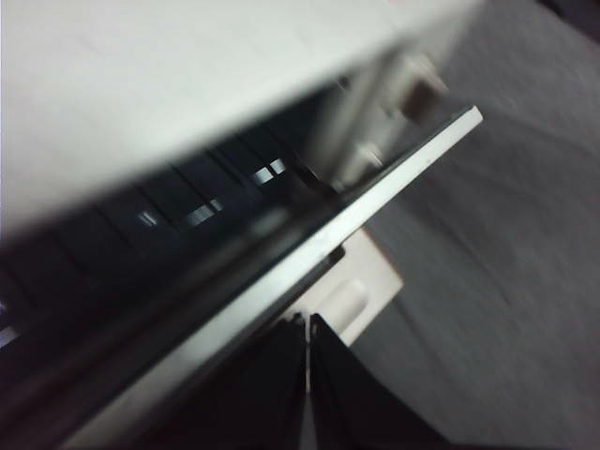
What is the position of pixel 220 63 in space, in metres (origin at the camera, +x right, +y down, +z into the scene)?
(-0.027, -0.050, 0.133)

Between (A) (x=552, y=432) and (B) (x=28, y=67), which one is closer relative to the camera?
(B) (x=28, y=67)

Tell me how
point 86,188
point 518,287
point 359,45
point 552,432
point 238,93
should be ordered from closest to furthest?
point 86,188
point 238,93
point 359,45
point 552,432
point 518,287

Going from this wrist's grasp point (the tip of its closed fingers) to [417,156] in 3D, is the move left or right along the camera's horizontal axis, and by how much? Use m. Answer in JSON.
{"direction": "right", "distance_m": 0.048}

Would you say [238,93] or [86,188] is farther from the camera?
[238,93]

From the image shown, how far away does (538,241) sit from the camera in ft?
1.33

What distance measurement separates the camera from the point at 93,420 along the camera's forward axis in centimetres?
11.5

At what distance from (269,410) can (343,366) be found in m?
0.02

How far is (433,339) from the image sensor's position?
32.9 centimetres

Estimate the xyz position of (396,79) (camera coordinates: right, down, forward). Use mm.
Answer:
(43, -71, 206)

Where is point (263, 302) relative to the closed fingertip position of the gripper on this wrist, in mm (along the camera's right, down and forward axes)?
(-14, -1, 8)

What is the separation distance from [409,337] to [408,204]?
125 mm

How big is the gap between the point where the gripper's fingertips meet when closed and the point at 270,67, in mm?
79

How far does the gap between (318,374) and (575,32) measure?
0.74 meters

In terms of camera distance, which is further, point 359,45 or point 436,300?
point 436,300

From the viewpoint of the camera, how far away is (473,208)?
409 mm

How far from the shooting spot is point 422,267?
360mm

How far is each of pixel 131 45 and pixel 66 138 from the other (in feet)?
0.13

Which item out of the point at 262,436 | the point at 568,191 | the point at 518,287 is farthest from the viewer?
the point at 568,191

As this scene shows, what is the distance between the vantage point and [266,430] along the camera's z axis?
0.07 meters

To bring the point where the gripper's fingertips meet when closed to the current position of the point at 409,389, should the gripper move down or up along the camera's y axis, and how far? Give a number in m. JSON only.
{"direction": "down", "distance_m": 0.091}

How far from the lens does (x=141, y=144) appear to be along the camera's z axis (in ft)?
0.36

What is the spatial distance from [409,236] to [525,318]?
0.381 ft

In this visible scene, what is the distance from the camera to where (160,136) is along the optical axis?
114mm

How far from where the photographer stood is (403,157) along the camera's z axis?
0.18 metres

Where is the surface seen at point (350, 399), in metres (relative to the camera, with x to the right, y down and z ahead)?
(0.008, 0.031, 0.076)

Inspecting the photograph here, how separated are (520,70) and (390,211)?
0.32 meters
